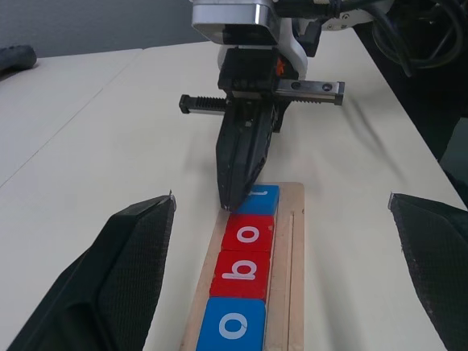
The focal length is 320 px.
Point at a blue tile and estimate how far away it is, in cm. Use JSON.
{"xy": [231, 336], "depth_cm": 15.1}
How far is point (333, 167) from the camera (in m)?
0.26
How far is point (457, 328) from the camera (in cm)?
7.1
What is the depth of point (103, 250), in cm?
6.7
